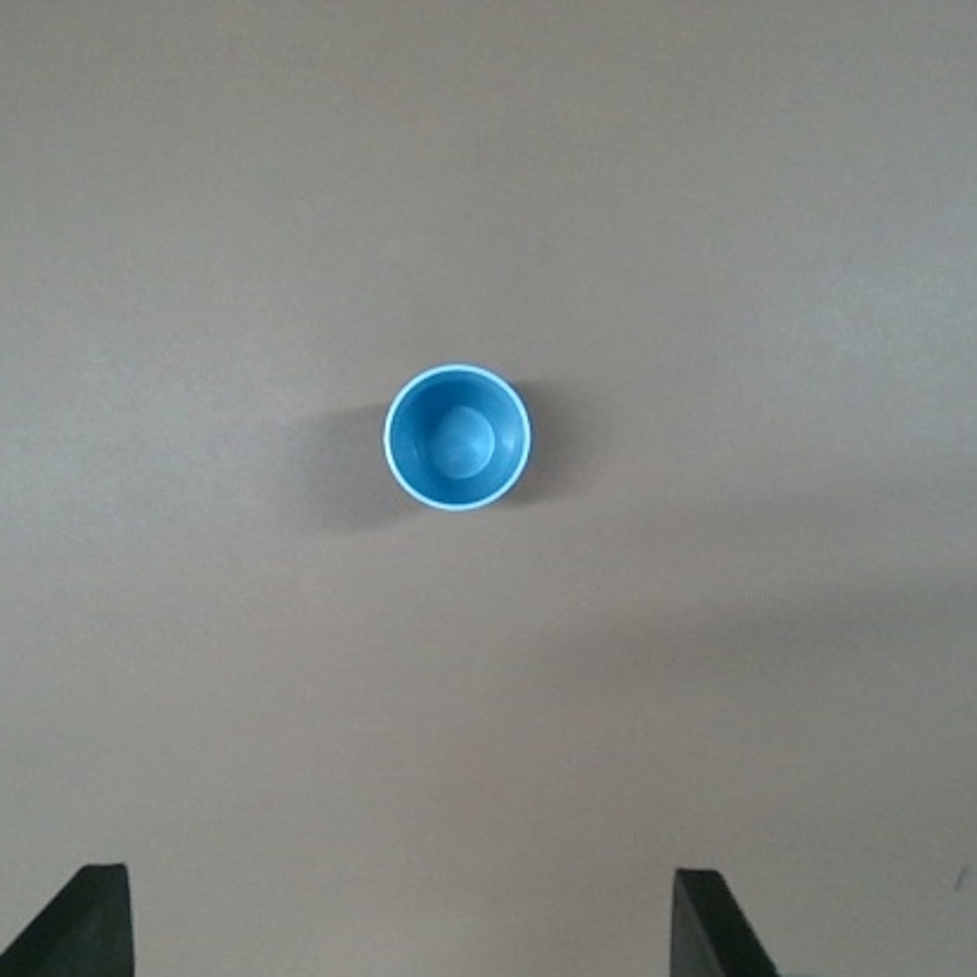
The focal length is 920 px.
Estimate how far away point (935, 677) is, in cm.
61.8
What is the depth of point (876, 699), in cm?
61.9
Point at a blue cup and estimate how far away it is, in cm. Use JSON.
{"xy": [460, 424], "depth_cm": 58.9}
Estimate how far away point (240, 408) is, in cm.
59.5
